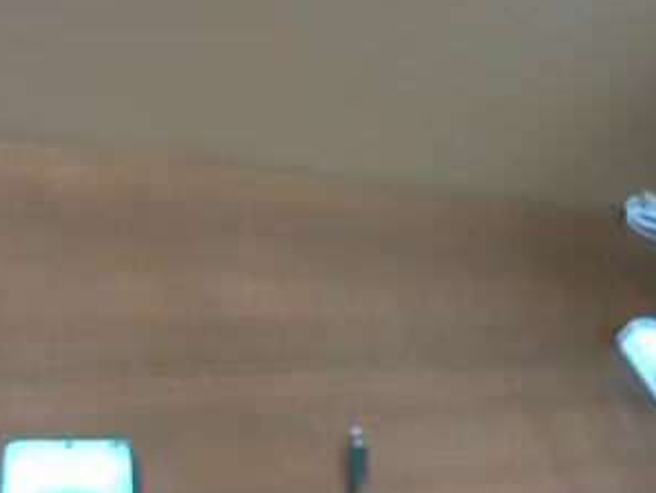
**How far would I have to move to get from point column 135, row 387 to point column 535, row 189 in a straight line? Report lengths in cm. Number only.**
54.9

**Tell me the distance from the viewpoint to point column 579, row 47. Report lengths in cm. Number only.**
69.8

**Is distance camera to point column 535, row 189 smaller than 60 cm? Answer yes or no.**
No.

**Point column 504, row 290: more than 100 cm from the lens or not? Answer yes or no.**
No.

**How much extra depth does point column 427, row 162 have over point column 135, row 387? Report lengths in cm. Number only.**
29.3

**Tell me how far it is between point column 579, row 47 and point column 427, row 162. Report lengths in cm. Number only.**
18.7

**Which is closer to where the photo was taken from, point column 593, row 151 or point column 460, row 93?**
point column 460, row 93

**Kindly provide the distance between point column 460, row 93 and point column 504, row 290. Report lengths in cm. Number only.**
19.6

